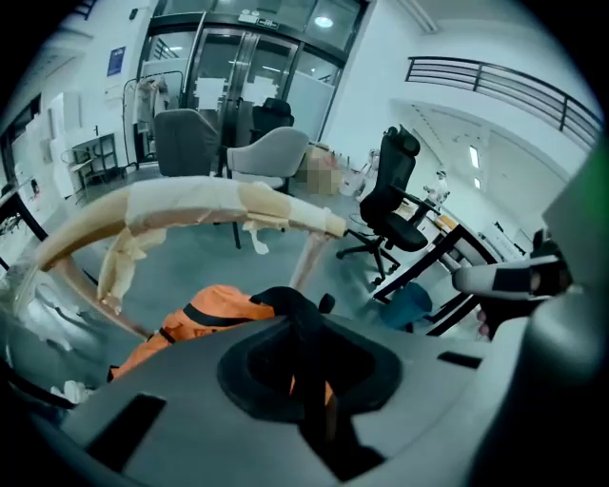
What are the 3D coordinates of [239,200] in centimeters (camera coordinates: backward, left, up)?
(-15.3, 7.5, 5.1)

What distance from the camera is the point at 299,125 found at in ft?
7.46

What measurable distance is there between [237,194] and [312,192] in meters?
2.24

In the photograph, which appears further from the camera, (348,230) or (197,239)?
(348,230)

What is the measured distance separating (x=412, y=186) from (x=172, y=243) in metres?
6.13

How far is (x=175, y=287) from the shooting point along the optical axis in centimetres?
61.5

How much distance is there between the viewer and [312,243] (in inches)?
8.16

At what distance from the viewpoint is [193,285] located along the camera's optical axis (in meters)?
0.67

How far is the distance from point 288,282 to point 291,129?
2.726ft

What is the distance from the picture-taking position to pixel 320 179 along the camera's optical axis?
2178 millimetres

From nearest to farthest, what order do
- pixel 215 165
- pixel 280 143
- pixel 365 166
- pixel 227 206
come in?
pixel 227 206 < pixel 280 143 < pixel 215 165 < pixel 365 166

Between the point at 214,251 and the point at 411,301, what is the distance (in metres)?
1.24

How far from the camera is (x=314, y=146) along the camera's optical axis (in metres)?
2.16

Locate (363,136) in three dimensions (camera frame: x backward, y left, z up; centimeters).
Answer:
(-244.4, -120.2, 224.4)

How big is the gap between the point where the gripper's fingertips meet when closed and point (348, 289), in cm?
95.6

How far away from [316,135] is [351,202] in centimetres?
157.4

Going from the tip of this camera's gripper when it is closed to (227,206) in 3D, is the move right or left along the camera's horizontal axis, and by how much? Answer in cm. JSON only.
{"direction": "left", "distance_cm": 9.5}

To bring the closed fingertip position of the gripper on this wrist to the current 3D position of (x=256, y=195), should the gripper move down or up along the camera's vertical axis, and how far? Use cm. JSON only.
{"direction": "up", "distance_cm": 11.2}

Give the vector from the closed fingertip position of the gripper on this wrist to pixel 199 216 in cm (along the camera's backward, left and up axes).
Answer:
(-3.6, 13.2, 8.7)

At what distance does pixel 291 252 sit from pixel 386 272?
3.016 feet

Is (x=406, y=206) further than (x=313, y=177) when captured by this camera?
Yes

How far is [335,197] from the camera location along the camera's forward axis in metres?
2.43

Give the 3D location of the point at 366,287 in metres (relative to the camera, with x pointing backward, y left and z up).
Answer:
(-1.040, -0.479, -0.330)

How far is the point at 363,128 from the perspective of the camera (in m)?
2.33

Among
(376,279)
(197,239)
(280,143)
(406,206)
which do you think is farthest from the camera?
(406,206)

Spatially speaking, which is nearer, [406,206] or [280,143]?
[280,143]

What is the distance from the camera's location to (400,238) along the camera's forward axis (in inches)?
32.44
